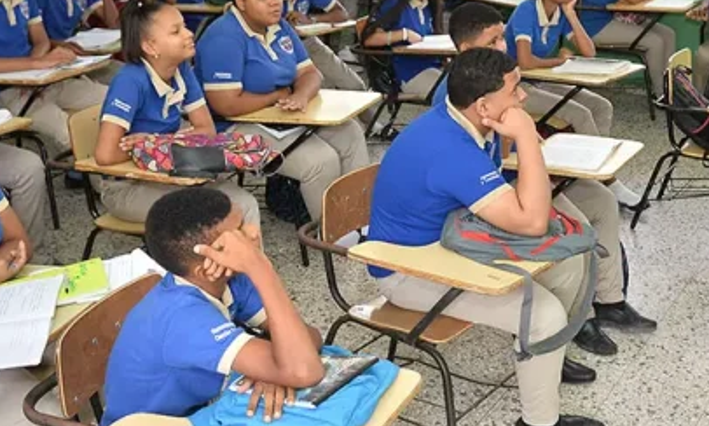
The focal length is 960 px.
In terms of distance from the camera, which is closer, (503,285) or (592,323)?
(503,285)

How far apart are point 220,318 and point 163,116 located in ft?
5.81

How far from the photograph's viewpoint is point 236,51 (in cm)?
398

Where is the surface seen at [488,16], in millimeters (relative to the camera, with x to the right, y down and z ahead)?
(517, -762, 3676)

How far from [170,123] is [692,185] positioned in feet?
8.76

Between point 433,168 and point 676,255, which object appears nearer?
point 433,168

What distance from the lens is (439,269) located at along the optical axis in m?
2.42

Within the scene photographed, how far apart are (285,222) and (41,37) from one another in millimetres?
1538

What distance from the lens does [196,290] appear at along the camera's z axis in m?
1.94

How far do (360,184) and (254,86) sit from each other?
128 centimetres

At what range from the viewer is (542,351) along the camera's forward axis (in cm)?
259

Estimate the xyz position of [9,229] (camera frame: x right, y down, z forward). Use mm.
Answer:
(-908, 40, 2684)

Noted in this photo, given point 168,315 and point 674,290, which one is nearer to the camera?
point 168,315

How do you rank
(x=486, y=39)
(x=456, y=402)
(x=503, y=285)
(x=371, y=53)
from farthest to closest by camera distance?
(x=371, y=53)
(x=486, y=39)
(x=456, y=402)
(x=503, y=285)

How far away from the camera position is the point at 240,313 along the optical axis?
7.62 feet

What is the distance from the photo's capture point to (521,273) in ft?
7.88

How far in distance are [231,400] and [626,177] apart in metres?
3.59

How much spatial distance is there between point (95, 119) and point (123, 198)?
337 millimetres

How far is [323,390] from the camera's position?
186 cm

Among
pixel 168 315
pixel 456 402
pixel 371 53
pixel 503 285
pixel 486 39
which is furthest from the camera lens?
pixel 371 53

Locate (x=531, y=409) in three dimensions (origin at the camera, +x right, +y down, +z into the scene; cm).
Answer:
(51, 56, 277)

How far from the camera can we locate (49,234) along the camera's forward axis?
4.47m

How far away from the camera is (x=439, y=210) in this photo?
2.59 m
